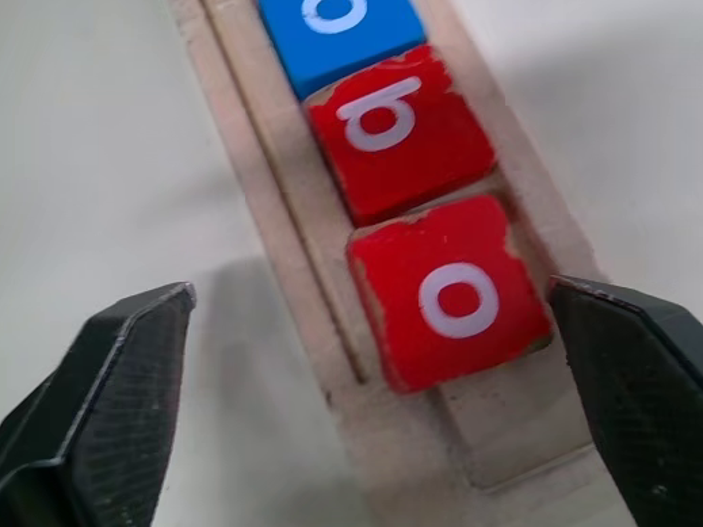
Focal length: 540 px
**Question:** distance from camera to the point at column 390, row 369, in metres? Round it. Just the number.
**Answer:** 0.10

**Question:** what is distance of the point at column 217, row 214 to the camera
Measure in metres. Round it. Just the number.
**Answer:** 0.12

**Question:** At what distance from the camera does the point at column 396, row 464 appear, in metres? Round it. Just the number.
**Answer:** 0.10

